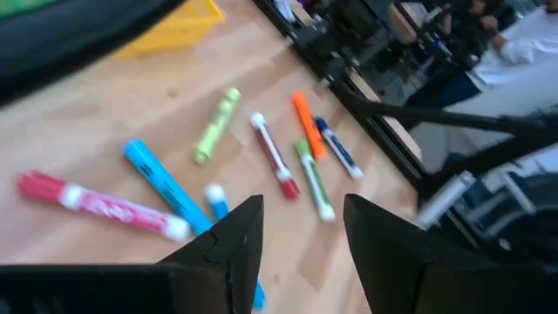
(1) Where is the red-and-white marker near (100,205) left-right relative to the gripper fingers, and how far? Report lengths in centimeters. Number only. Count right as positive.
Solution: -14.6
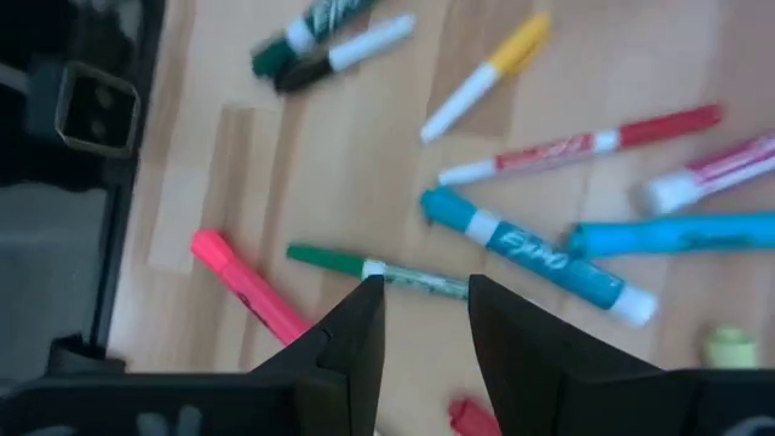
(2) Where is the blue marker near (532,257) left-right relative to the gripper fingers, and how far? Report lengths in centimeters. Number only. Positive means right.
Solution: +5.9
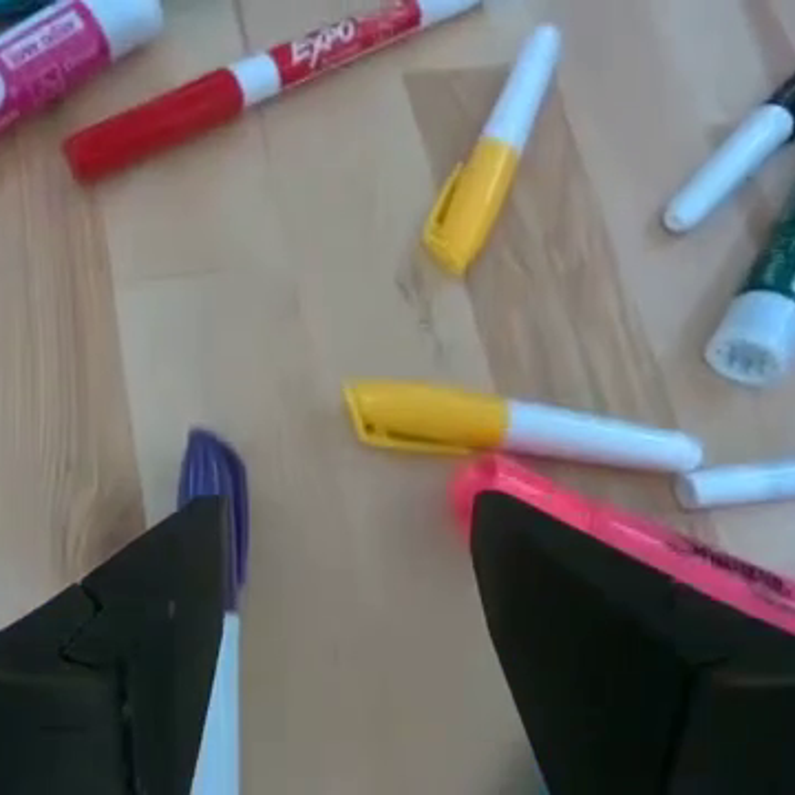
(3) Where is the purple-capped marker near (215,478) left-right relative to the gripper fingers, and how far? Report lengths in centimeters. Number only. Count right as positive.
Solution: -2.6
